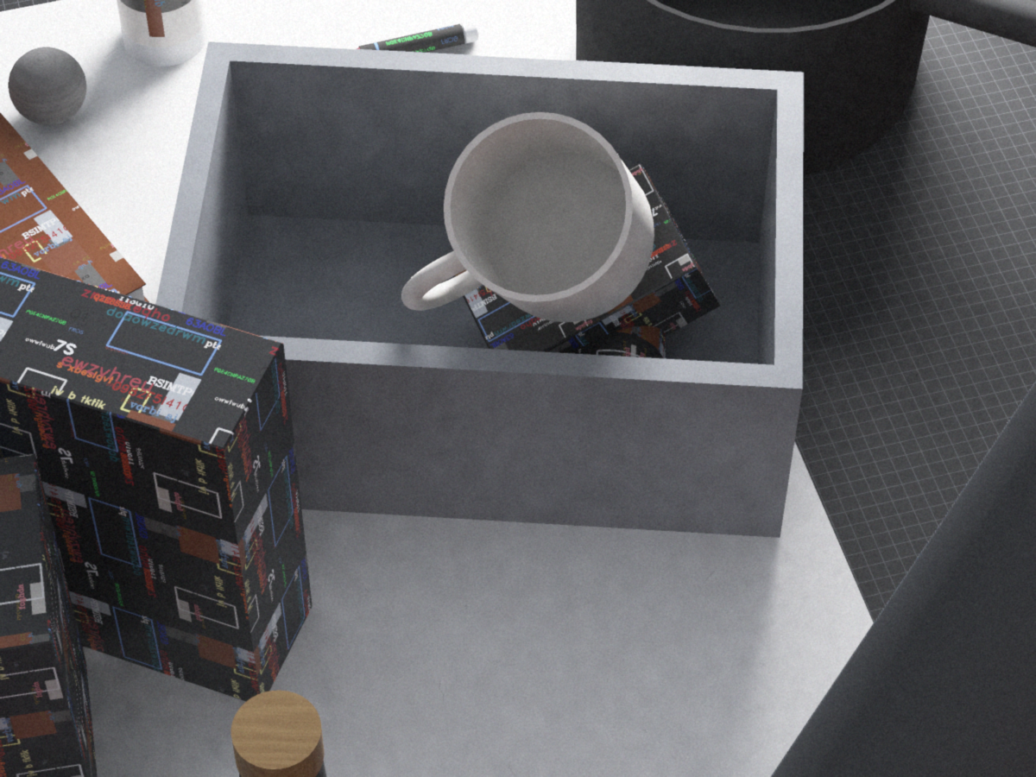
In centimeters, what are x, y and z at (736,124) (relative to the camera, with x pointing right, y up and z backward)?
(11.1, 13.3, -130.8)

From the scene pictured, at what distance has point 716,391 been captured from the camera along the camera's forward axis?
1177 mm

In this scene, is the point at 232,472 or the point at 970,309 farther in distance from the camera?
the point at 970,309

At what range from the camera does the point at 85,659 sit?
1215 millimetres

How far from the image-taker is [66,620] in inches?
44.61

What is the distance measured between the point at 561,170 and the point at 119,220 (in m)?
0.27

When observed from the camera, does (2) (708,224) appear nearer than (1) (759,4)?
Yes

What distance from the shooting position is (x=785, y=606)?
1.24 metres

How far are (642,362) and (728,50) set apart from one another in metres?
0.23

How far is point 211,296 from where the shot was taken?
128.3 centimetres

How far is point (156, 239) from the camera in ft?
4.54

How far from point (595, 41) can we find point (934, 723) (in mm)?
874

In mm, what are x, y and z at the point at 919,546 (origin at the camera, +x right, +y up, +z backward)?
(196, -78, -1266)

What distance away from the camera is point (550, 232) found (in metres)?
1.26

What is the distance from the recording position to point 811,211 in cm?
139.9

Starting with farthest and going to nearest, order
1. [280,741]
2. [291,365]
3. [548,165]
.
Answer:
[548,165]
[291,365]
[280,741]

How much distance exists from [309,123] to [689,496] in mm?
280
